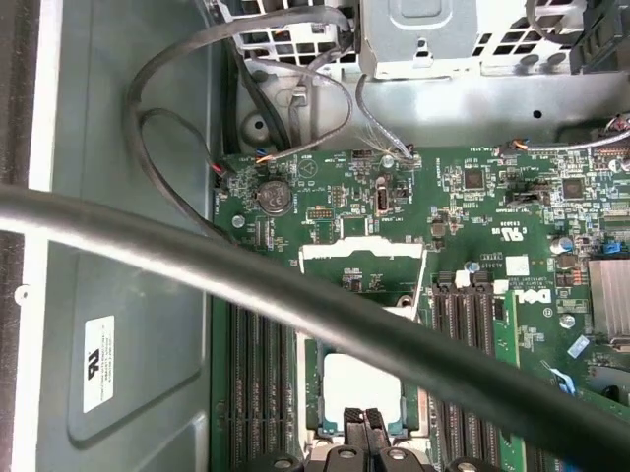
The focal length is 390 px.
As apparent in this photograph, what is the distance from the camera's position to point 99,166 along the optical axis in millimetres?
137

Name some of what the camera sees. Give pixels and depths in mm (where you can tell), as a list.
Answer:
- cpu cover [361, 243]: 183 mm
- thick black cable [295, 285]

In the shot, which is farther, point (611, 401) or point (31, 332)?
point (611, 401)

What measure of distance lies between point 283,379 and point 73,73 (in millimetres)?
184

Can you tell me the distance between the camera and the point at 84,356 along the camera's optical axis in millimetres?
126

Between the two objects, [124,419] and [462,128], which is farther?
[462,128]

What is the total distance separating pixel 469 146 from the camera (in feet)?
0.791

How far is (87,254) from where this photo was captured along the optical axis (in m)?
0.128

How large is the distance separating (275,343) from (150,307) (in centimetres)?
8.6

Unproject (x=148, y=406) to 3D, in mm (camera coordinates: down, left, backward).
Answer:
(71, 72, -166)

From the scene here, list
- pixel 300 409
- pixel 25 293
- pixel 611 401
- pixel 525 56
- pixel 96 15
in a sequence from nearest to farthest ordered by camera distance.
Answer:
pixel 25 293 < pixel 96 15 < pixel 611 401 < pixel 300 409 < pixel 525 56

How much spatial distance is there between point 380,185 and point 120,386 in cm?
16.6

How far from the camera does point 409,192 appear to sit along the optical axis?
9.44 inches

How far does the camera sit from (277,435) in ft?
0.749

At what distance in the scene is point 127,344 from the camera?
0.152 meters

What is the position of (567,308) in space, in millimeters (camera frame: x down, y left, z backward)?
(40, -148, -226)

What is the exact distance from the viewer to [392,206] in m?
0.240

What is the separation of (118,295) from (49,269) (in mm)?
37
